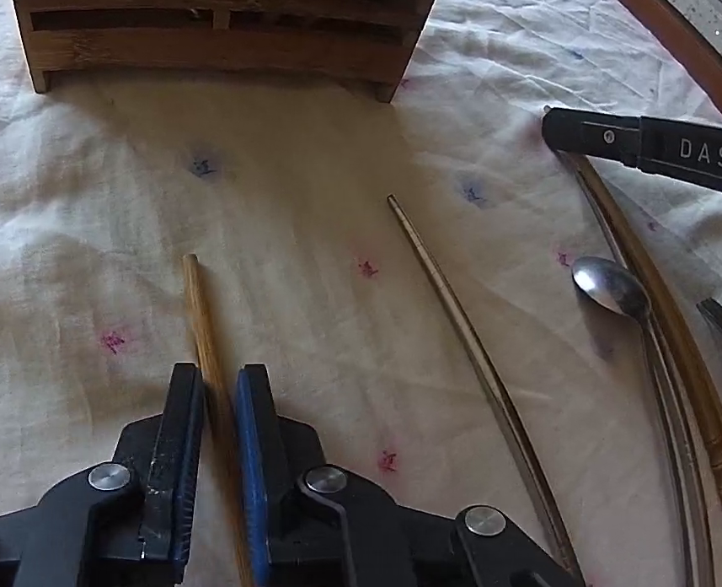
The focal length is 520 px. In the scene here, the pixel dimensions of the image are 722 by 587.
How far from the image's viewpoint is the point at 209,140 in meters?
0.159

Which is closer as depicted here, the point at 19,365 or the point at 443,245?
the point at 19,365

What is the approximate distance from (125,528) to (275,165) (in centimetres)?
12.4

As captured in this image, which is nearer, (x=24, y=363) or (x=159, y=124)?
(x=24, y=363)

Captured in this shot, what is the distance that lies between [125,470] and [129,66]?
0.464 feet

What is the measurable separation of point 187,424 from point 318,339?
53mm

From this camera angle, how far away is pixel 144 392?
11.6cm

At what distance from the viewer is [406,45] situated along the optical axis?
0.176 m

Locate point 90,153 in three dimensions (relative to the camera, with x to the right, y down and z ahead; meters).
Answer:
(-0.083, -0.044, 0.142)

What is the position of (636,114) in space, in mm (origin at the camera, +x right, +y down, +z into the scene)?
(174, -98, 270)

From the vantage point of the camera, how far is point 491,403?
149mm

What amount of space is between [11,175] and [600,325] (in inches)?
8.15

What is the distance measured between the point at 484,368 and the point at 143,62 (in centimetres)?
15.0

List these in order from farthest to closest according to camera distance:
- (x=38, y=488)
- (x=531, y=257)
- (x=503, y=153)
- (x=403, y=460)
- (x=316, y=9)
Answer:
(x=503, y=153), (x=531, y=257), (x=316, y=9), (x=403, y=460), (x=38, y=488)

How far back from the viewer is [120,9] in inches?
5.37

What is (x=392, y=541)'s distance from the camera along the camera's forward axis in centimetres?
6.8

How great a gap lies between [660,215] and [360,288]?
0.175m

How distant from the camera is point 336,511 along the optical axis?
0.245 feet

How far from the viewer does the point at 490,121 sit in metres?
0.213

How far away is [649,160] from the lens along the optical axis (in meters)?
0.180

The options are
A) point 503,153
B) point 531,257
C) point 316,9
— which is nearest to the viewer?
point 316,9

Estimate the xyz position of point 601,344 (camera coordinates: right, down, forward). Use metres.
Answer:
(0.089, 0.019, 0.175)
